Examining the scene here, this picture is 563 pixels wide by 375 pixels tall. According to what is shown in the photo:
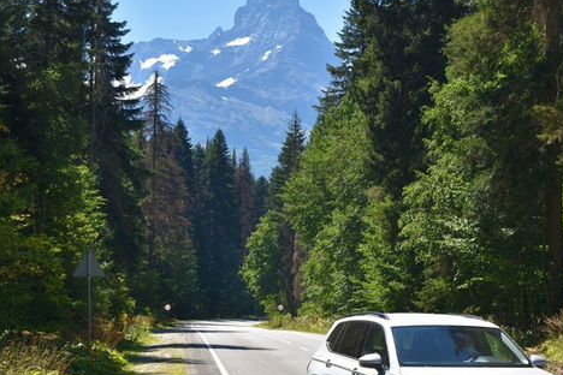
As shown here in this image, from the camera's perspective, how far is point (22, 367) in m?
18.3

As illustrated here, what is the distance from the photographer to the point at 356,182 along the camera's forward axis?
58.2 meters

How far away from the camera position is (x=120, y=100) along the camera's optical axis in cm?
5383

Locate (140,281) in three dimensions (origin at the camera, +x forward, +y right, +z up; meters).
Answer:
(72.26, -10.83, -7.26)

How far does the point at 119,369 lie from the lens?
2505cm

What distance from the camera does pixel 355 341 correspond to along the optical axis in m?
11.0

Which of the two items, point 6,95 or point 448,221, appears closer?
point 6,95

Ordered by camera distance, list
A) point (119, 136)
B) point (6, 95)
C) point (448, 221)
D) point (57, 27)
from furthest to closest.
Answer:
point (119, 136) → point (57, 27) → point (448, 221) → point (6, 95)

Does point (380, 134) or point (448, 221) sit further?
point (380, 134)

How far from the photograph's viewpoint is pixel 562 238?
104ft

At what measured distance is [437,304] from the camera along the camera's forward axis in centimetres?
3846

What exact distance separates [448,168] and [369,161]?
1061 centimetres

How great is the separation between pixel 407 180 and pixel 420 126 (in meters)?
3.24

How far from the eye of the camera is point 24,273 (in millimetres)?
21816

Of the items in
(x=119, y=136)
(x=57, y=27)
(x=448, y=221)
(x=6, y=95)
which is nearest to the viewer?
(x=6, y=95)

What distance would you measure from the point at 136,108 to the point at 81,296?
23.5m

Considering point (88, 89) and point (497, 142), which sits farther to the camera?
point (88, 89)

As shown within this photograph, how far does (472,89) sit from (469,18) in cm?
589

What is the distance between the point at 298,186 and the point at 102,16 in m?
30.6

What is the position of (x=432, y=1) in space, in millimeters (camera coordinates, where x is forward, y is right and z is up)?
(43959, 7098, 8731)

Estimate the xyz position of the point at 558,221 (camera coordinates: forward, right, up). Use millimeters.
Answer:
(31698, 9548, -1172)

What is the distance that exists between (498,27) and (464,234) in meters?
9.08

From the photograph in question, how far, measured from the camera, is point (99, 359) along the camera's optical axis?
25126 millimetres
